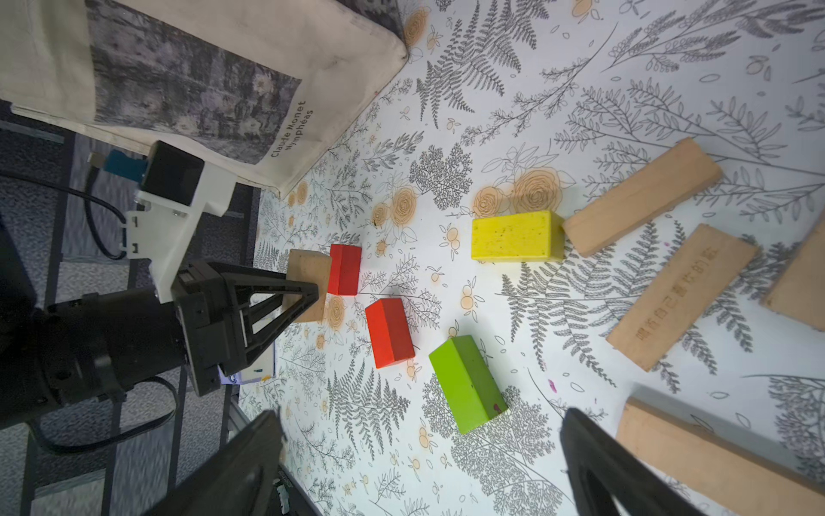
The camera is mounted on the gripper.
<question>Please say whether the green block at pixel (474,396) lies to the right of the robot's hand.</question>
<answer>yes</answer>
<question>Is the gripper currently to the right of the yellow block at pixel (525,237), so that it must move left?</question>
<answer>no</answer>
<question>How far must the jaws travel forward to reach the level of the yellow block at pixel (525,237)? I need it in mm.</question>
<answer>120 mm</answer>
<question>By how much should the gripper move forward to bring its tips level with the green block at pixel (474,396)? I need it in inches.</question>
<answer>3.4 in</answer>
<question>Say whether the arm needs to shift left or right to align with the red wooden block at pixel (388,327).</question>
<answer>left</answer>
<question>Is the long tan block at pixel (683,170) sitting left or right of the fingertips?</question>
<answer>right</answer>
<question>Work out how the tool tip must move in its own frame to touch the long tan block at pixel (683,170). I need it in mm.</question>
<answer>right: 144 mm; up: 58 mm; forward: 99 mm</answer>
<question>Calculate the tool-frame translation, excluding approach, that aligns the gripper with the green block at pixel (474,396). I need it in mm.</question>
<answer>right: 41 mm; down: 91 mm</answer>
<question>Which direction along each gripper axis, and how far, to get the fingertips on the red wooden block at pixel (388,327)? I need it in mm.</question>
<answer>left: 30 mm; down: 96 mm; forward: 166 mm</answer>
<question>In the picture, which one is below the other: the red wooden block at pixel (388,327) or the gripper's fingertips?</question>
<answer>the gripper's fingertips</answer>
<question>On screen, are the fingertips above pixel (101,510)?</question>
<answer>yes</answer>
